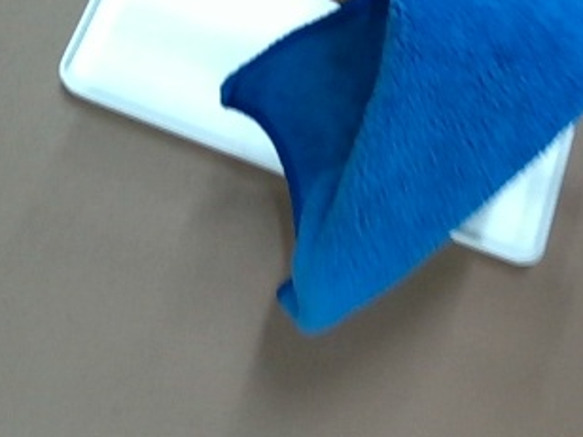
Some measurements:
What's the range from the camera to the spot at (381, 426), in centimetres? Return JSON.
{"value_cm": 33.5}
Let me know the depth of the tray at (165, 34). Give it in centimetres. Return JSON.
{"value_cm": 34.2}
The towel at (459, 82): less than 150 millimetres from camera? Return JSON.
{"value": false}
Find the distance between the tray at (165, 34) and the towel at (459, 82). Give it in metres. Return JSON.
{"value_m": 0.182}
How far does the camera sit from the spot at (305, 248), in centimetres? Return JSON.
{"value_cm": 24.1}
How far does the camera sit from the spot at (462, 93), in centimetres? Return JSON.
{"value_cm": 20.0}
